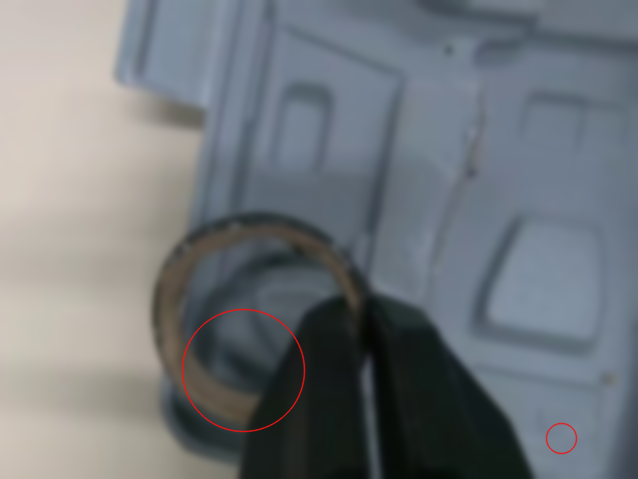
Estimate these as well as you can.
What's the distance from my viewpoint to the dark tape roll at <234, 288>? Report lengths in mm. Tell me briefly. Looks like 121 mm.
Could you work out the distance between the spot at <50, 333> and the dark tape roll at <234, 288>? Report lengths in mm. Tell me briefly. 53 mm
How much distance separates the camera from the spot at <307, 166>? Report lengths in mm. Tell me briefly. Roughly 124 mm.
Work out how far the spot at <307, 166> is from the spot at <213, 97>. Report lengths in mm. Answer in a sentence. I'd say 27 mm.
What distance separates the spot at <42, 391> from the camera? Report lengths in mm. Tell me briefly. 130 mm, roughly.
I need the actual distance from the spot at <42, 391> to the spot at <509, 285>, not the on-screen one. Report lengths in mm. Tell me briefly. 120 mm
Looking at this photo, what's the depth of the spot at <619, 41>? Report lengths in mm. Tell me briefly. Around 123 mm.
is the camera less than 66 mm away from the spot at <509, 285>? No
